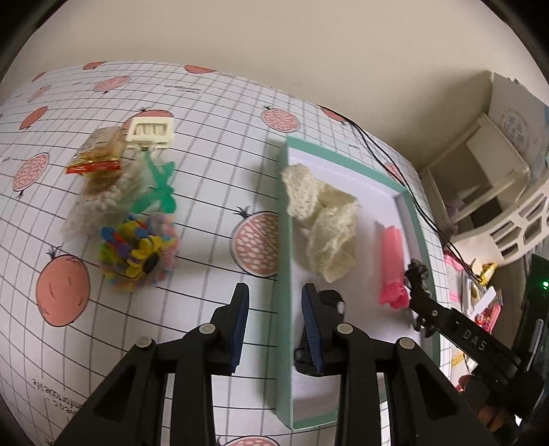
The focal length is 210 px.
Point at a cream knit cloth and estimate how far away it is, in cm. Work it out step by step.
Pixel: (325, 209)
Edge pixels: (303, 227), (358, 204)
Apparent span = sqrt((358 - 303)**2 + (227 - 204)**2) = 60 px
Actual span ~ 5.3 cm
Depth = focal length * actual span / apparent span = 210 * 5.3 / 60 = 18.6 cm
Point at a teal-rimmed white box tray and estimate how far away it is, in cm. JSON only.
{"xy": [305, 400], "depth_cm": 14.4}
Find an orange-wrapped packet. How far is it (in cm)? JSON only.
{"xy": [102, 151], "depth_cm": 12.3}
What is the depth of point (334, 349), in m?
0.071
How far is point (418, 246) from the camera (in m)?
0.268
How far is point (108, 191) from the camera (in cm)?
12.0
